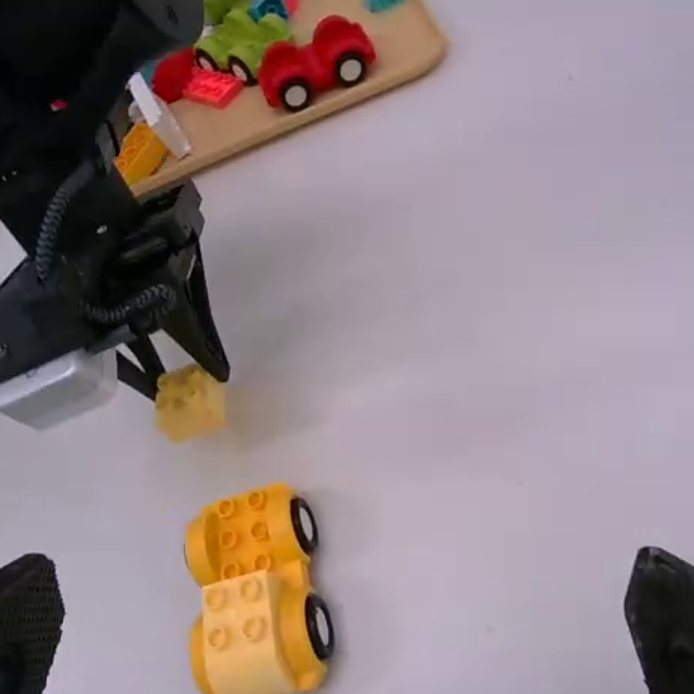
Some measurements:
0.15 m forward along the gripper axis — would that still leave it short of the studded yellow block seen at (190, 399)?
1) Yes 2) No
Answer: 1) Yes
Tell me the horizontal and vertical moves to align the end effector with the black-rimmed wheel seen at (321, 628).
1) left: 0.008 m, up: 0.145 m 2) left: 0.008 m, down: 0.145 m
Answer: 2) left: 0.008 m, down: 0.145 m
Camera-to-black-rimmed wheel seen at (321, 628) range?
1) 0.540 m 2) 0.261 m
Answer: 2) 0.261 m
Would the gripper have to move left or right to meet the studded yellow block seen at (190, 399)?
1) right 2) left
Answer: 2) left
